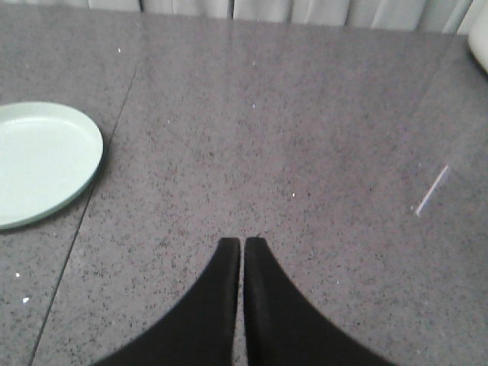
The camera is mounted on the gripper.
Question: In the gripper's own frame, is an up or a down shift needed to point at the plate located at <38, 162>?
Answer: down

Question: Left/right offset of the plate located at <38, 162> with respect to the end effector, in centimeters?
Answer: left 22.7

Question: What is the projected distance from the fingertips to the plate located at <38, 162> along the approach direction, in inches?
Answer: 11.8

